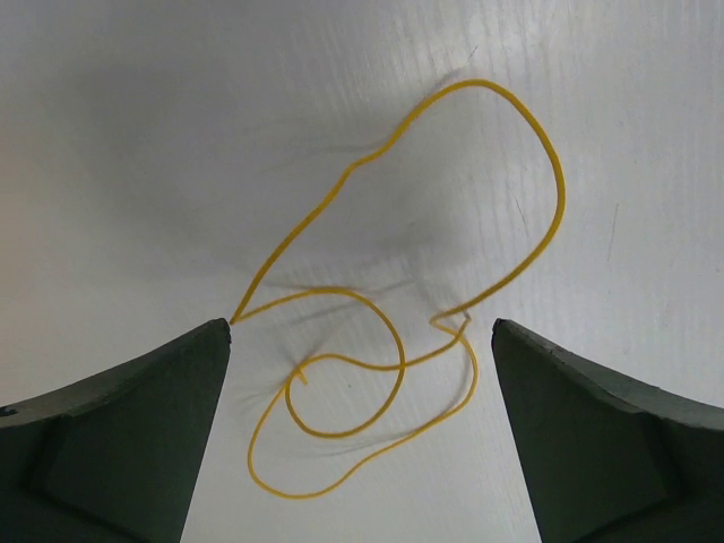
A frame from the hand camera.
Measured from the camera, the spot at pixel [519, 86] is 0.14 m away.
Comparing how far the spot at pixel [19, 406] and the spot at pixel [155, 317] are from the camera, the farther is the spot at pixel [155, 317].
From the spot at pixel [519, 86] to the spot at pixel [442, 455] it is 0.17 m.
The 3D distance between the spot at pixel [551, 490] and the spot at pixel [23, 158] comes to 0.18 m.
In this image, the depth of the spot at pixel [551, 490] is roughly 0.10 m.
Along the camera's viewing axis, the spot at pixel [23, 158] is 0.14 m out.
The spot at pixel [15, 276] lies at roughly 0.16 m from the camera.
